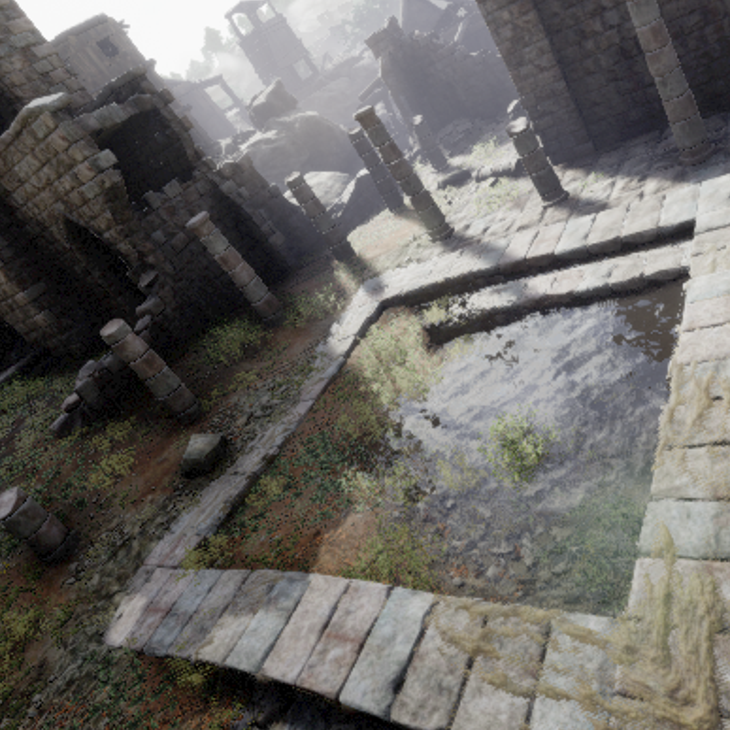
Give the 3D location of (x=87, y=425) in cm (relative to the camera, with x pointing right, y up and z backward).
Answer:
(-629, -129, -1546)

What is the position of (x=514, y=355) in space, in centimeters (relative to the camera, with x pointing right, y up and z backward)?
(267, 19, -1043)

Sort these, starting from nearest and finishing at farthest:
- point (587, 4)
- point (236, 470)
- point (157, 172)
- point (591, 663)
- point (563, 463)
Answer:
point (591, 663) < point (563, 463) < point (236, 470) < point (587, 4) < point (157, 172)

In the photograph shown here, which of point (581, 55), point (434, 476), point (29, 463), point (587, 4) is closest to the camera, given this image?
point (434, 476)

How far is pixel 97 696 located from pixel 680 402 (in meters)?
8.55

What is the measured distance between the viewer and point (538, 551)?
6.96m

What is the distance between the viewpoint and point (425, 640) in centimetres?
632

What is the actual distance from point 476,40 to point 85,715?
102 feet

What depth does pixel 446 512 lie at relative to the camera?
8366 millimetres

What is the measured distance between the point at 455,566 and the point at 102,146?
1833 cm

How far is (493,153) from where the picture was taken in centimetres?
2038

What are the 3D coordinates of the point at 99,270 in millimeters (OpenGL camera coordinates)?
(-7649, 2900, -19039)

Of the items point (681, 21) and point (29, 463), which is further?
point (29, 463)

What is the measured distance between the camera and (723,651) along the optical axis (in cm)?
449

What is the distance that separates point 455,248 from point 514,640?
11108 millimetres

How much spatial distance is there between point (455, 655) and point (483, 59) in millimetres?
24679

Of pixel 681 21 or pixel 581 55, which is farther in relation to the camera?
pixel 581 55

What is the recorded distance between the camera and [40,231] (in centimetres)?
1898

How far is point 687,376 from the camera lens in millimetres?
6740

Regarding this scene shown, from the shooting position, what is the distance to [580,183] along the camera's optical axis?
13.8 metres

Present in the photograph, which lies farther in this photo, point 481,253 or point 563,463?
point 481,253

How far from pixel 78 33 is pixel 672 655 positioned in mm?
38267

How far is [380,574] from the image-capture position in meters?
8.08
